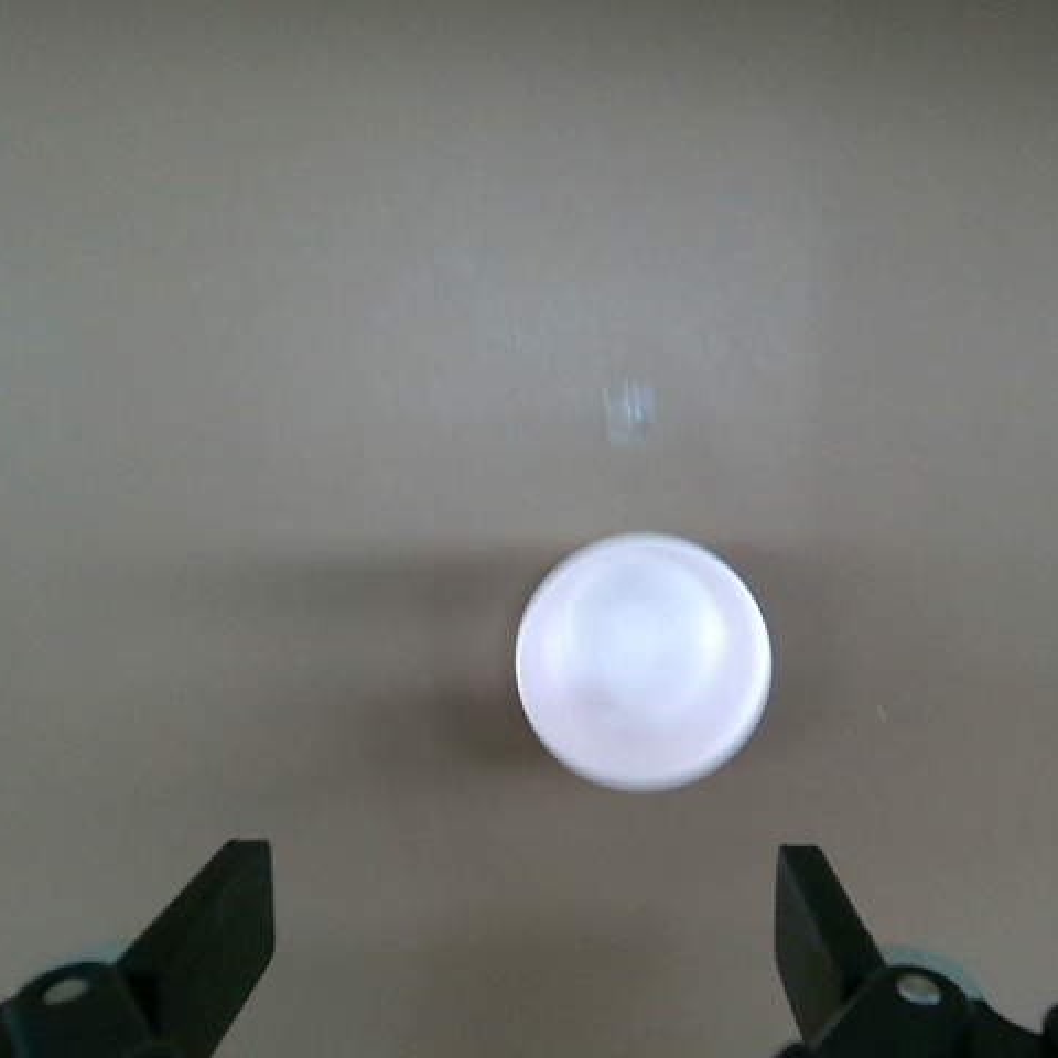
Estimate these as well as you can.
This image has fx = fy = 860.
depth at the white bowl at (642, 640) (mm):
447
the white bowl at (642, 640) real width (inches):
5.1
